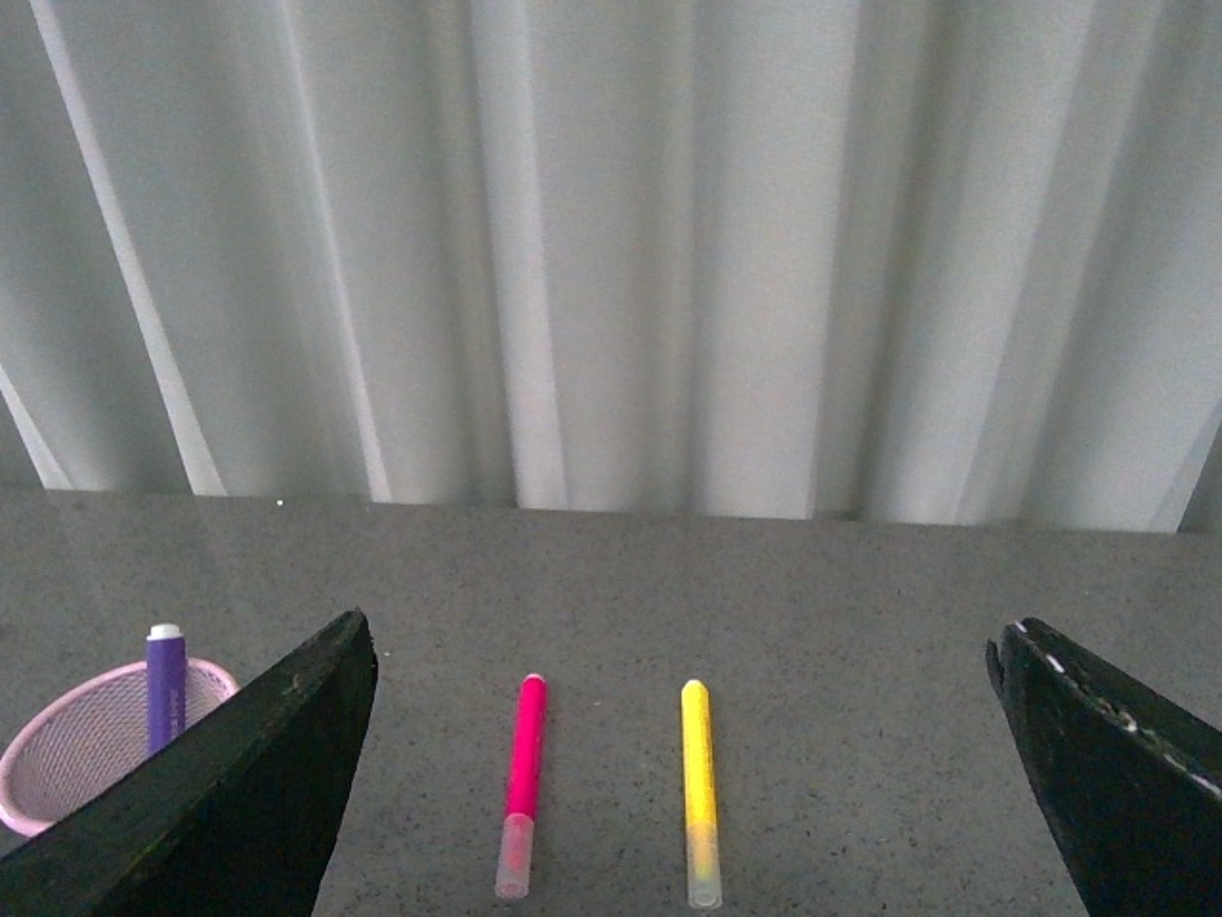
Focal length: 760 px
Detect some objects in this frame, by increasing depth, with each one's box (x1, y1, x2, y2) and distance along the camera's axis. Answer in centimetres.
- purple marker: [147, 623, 187, 755], 33.3 cm
- pink mesh basket: [0, 659, 239, 837], 34.9 cm
- yellow marker: [682, 680, 722, 909], 38.2 cm
- pink marker: [495, 674, 548, 900], 40.0 cm
- gray curtain: [0, 0, 1222, 531], 56.7 cm

